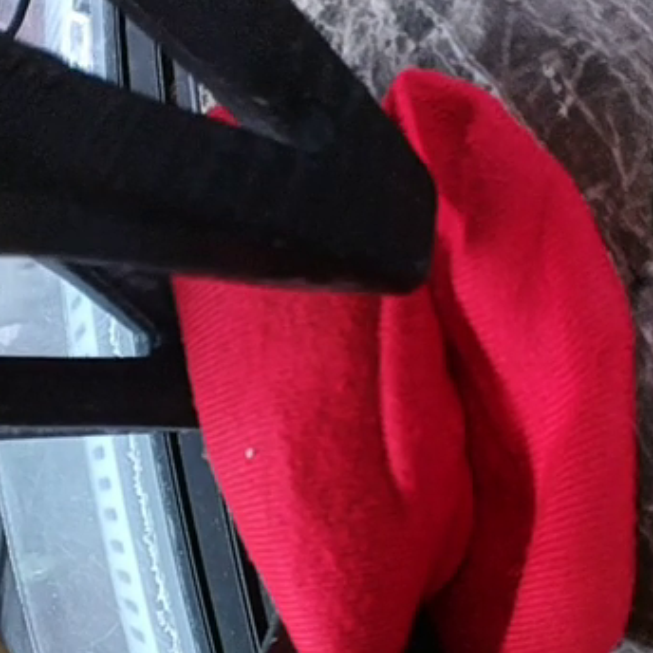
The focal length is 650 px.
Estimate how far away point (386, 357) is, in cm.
6.9
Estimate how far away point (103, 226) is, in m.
0.039
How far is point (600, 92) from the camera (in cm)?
6.0
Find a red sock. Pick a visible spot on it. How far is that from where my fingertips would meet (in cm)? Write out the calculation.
Where the fingertips would meet: pixel (356, 639), depth ≈ 8.1 cm
Red sock: pixel (424, 448), depth ≈ 6.9 cm
Forward = object depth − fingertip depth = 6.9 − 8.1 = -1.2 cm
Right of the fingertips ≈ 0.7 cm
Down from the fingertips ≈ -2.6 cm
Total distance = √(forward² + right² + down²) = √((-1.2)² + 0.7² + (-2.6)²) = 2.9 cm
